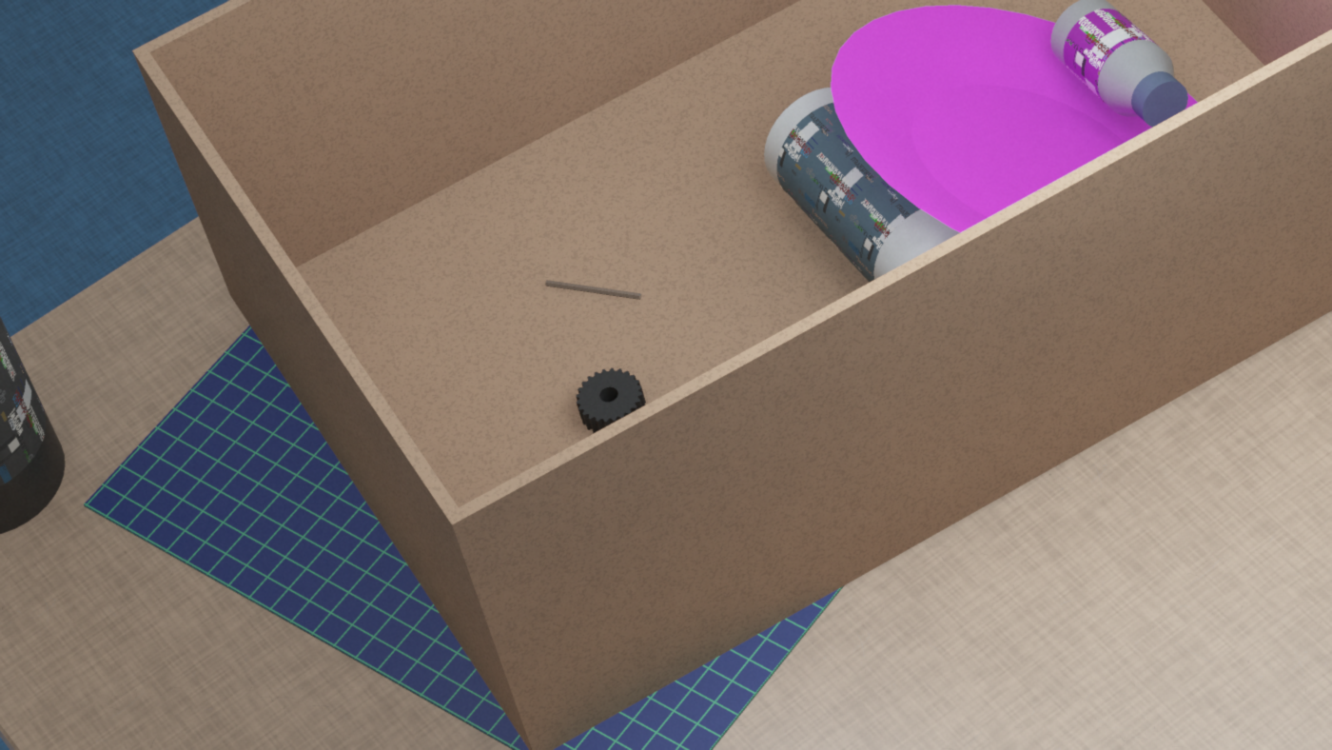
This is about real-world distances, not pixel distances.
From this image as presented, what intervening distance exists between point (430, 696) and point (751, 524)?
0.710ft

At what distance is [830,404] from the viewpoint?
2.069 meters

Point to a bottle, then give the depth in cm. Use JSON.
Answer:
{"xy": [1118, 62], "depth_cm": 228.3}

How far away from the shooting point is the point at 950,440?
2.144 meters

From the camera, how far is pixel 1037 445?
2.189 meters

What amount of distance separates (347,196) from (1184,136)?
55.2cm

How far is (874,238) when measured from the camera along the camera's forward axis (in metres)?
2.238

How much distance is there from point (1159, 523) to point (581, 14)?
476mm

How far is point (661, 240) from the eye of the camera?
235.6 cm

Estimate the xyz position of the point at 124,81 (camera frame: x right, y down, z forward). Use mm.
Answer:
(-483, -262, 3537)

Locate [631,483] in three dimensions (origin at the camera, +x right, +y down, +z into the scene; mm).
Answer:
(-18, 55, 2029)

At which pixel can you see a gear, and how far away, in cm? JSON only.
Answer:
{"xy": [608, 398], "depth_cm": 228.4}

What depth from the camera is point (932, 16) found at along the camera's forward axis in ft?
7.690

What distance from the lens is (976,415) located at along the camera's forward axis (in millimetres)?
2141

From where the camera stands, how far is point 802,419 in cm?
206.5

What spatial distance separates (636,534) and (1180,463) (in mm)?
334

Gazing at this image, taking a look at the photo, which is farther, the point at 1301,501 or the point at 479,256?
the point at 479,256

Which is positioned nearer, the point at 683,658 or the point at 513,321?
the point at 683,658

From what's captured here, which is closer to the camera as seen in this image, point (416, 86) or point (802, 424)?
point (802, 424)
